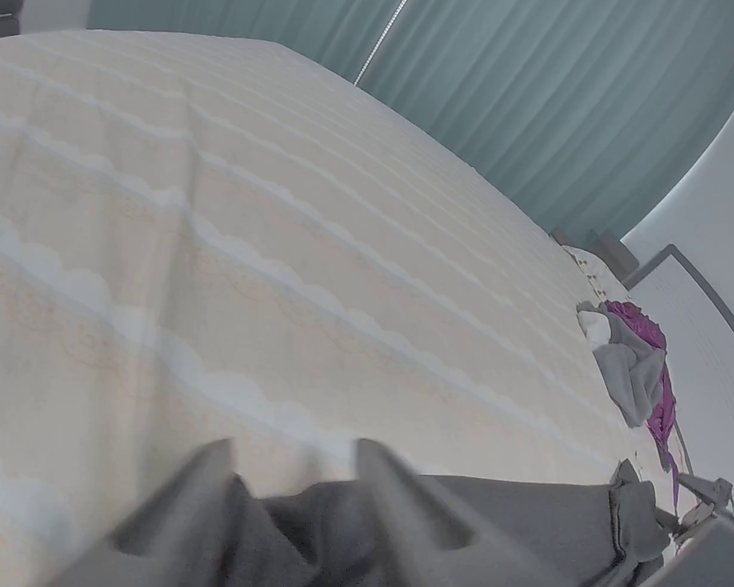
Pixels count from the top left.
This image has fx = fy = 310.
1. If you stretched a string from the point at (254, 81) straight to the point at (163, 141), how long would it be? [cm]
31.3
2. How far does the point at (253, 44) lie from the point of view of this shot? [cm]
67.6
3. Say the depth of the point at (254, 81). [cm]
40.0
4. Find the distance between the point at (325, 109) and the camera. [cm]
49.1
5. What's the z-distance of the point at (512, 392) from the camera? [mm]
252
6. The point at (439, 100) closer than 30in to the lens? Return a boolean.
False
